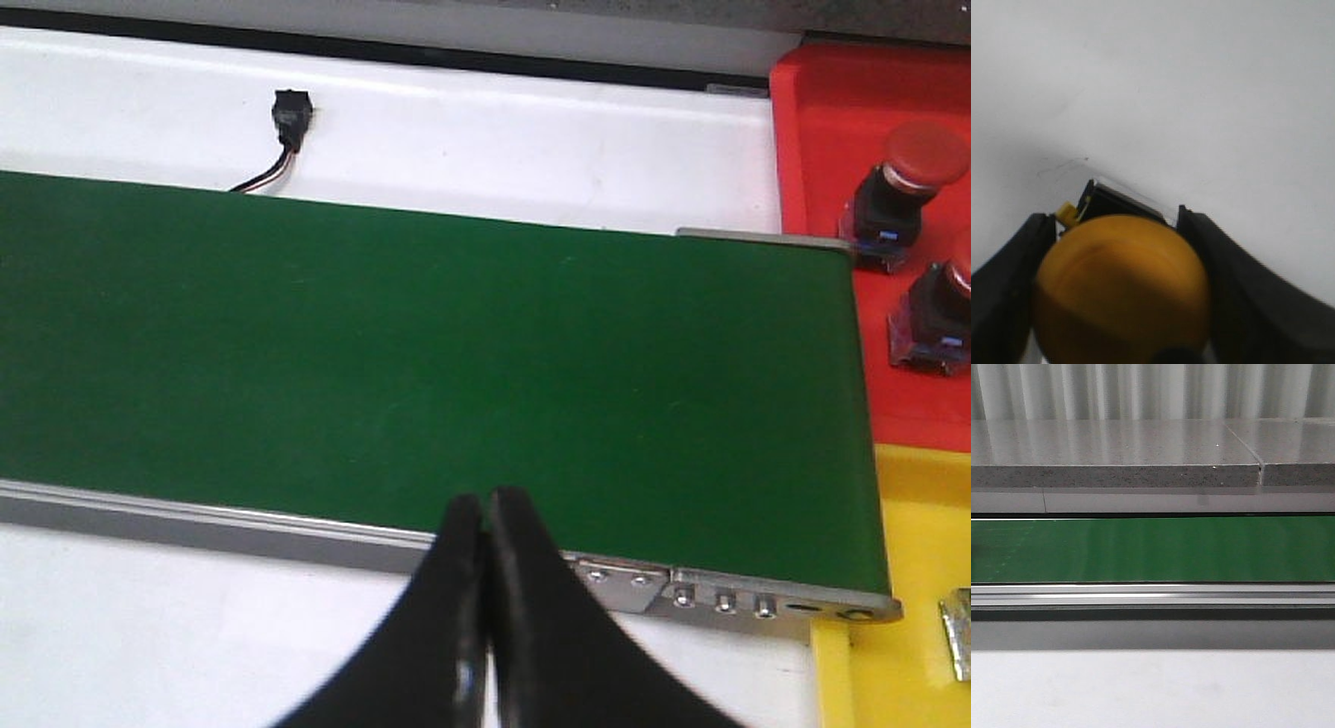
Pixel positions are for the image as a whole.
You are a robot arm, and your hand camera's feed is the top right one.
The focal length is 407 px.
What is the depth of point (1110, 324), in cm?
8.5
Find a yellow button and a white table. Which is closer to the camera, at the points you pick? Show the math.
Yellow button: at (1122, 292), depth: about 8.6 cm
White table: at (1180, 83), depth: about 19.4 cm
Depths: 8.6 < 19.4
Answer: yellow button
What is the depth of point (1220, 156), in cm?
19.7
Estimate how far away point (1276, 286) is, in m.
0.074
